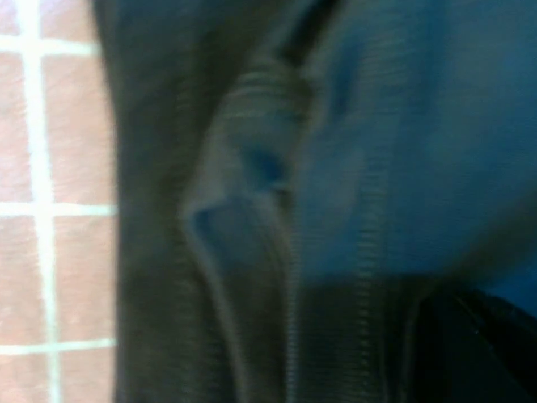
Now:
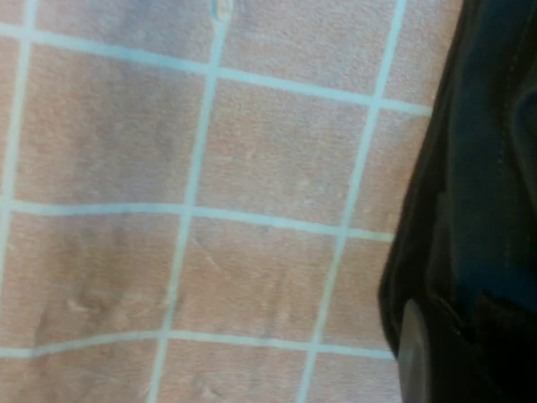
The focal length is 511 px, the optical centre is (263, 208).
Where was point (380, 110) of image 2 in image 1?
[53, 217]
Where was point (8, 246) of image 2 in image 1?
out of view
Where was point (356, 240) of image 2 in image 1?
[71, 353]
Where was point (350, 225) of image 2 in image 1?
[58, 339]
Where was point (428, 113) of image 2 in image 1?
[115, 213]
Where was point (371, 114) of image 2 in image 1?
[43, 223]
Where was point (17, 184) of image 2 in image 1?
out of view
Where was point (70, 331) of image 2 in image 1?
out of view
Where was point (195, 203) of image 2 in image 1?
out of view
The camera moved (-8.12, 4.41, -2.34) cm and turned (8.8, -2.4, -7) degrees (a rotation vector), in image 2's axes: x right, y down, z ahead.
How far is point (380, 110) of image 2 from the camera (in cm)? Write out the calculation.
In image 1: (53, 217)
Lens distortion: small
With the camera's turn undone = (53, 217) rotated by (-8.8, 2.4, 7) degrees = (71, 271)
Disparity in x = 71 − 380 = -309 px
Pixels from centre = 71 − 263 = -192 px
Depth = (focal length × move right − pixels from centre × move ahead) ÷ disparity = (511 × (-8.12) − (-192) × (-2.34)) ÷ (-309) = (-4149.32 − 449.28) ÷ (-309) = -4598.6 ÷ (-309) = 14.9 cm
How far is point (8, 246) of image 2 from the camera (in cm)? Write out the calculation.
In image 1: out of view, so can't triangulate
Estimated depth ≈ 13.9 cm
